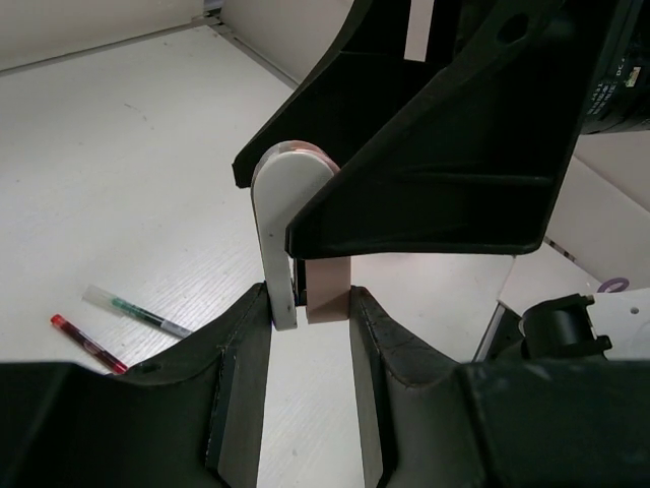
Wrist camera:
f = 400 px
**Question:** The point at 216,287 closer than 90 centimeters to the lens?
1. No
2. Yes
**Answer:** 2.

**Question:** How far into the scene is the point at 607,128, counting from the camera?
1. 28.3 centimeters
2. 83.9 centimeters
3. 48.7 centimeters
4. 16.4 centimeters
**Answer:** 4.

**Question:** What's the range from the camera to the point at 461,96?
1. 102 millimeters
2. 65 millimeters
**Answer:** 1.

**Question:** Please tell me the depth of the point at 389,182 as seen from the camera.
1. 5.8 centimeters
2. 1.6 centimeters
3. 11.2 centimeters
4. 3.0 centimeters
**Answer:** 3.

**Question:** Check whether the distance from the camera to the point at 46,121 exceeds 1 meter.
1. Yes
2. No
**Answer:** 2.

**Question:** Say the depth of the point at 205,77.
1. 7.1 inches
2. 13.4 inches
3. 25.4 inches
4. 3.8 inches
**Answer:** 3.

